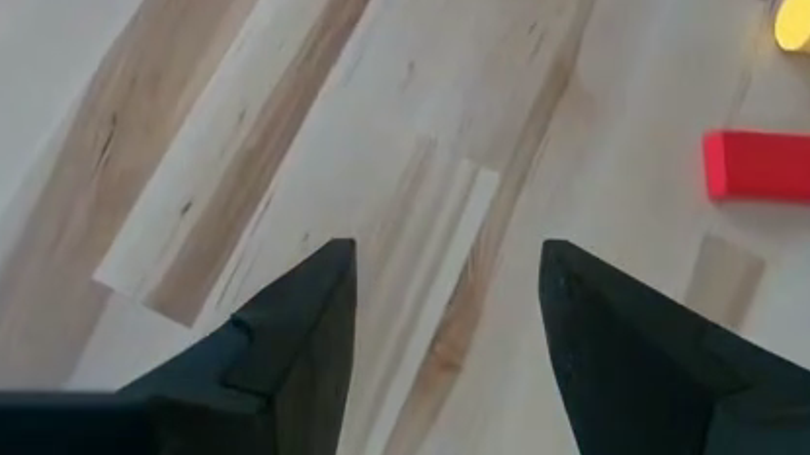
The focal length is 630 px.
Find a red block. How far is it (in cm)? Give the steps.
Location: (807, 168)
Edges: (805, 202), (808, 136)
Size in the image = sqrt((808 - 805)^2 + (202 - 136)^2) = 66 px
Actual size ≈ 3.1 cm
Depth = focal length * actual size / size in the image = 630 * 3.1 / 66 = 29.6 cm
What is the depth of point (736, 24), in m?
0.313
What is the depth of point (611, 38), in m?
0.302
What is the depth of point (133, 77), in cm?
27.0
